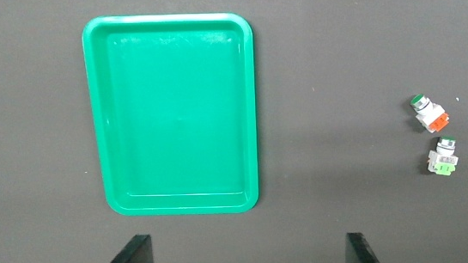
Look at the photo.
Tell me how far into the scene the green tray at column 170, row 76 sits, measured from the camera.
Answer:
From the lens, the green tray at column 170, row 76 is about 0.552 metres away.
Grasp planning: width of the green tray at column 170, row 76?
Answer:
The green tray at column 170, row 76 is approximately 0.263 metres in width.
